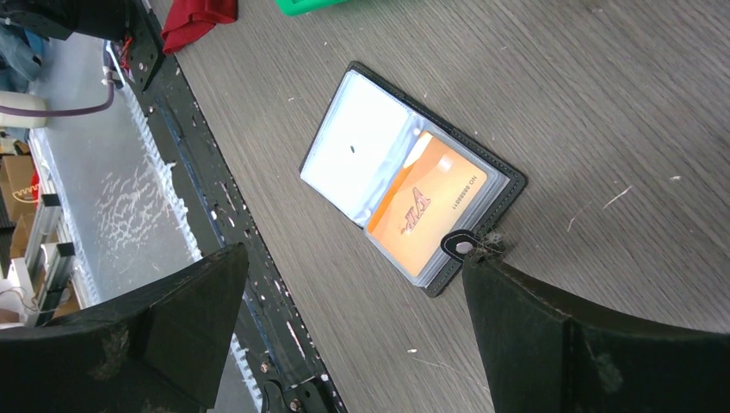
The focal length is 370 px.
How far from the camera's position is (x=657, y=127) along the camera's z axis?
18.1 cm

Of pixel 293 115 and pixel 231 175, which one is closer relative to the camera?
pixel 293 115

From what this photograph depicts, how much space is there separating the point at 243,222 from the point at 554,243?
0.966 ft

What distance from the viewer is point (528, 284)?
4.03 inches

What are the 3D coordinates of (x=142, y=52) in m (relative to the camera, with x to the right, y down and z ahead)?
(-0.279, -0.202, 0.471)

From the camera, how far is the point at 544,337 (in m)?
0.085

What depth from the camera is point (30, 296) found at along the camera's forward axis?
2.754 feet

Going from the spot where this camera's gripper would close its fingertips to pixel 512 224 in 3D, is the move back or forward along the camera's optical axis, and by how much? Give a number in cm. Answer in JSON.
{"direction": "forward", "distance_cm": 7.8}

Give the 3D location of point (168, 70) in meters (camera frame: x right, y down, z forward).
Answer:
(-0.236, -0.173, 0.452)

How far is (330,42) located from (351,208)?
135mm

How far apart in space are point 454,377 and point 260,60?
1.044ft

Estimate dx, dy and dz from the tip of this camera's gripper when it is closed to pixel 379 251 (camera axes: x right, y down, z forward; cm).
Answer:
(1.7, 1.3, 14.0)

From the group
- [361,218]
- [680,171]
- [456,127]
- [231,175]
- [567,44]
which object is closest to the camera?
[680,171]

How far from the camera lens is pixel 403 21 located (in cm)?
25.8

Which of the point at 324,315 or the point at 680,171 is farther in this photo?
the point at 324,315

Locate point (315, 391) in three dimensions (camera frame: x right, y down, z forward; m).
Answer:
(-0.041, 0.164, 0.336)

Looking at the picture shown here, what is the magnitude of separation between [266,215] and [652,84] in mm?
307

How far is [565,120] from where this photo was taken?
0.205 meters

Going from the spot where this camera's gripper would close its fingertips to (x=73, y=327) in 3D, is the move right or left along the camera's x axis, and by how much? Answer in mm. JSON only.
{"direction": "left", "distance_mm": 51}

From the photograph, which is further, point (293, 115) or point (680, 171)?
point (293, 115)

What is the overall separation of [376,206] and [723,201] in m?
0.187

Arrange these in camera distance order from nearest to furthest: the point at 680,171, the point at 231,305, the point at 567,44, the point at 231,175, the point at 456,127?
the point at 231,305 → the point at 680,171 → the point at 567,44 → the point at 456,127 → the point at 231,175

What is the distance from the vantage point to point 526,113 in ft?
0.709

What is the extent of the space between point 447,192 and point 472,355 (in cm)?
11.3

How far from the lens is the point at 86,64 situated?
0.602 m

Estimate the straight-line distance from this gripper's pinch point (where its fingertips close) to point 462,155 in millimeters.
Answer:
116

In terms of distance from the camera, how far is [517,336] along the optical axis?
0.099 meters
